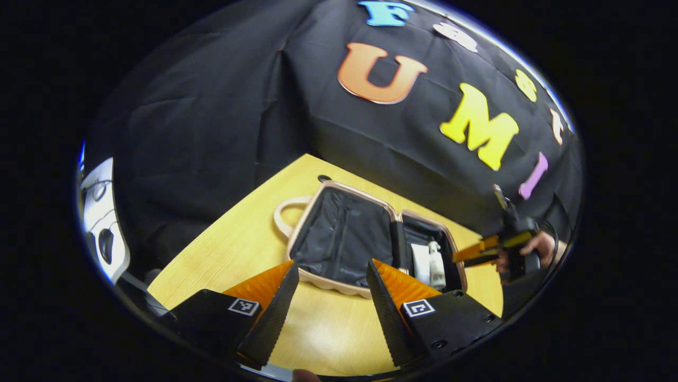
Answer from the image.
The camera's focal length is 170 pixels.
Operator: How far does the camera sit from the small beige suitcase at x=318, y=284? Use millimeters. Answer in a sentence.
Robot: The depth is 229 millimeters.
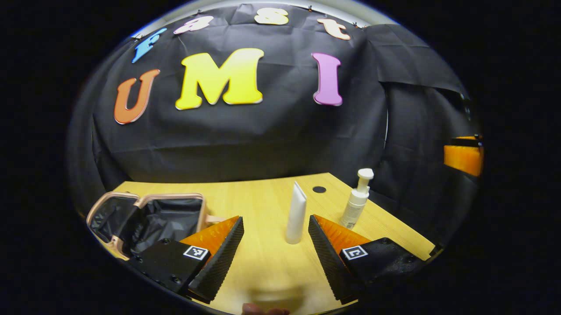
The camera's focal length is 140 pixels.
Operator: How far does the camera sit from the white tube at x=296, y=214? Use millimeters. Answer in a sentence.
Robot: The depth is 231 millimeters.
